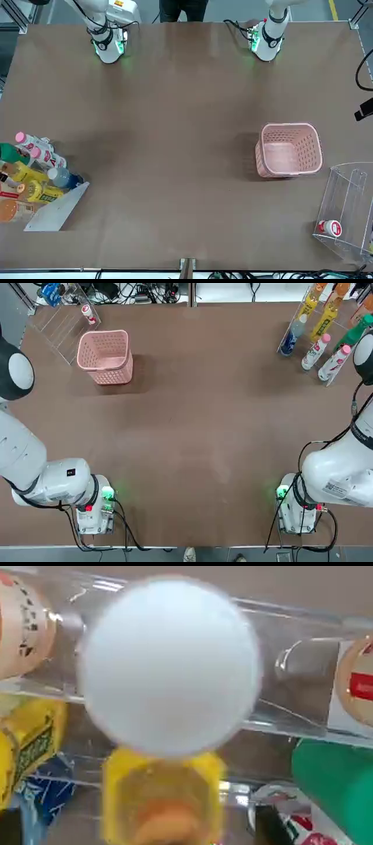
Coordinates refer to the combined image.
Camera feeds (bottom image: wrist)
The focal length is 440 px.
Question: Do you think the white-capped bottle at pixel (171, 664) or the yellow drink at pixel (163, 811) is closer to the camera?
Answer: The white-capped bottle, by the look of it.

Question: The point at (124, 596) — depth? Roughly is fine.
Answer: 9 cm or so.

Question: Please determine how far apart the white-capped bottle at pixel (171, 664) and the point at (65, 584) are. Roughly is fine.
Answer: Close to 20 cm.

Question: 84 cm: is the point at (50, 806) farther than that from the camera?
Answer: No

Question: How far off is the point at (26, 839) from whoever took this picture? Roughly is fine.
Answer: About 31 cm from the camera.

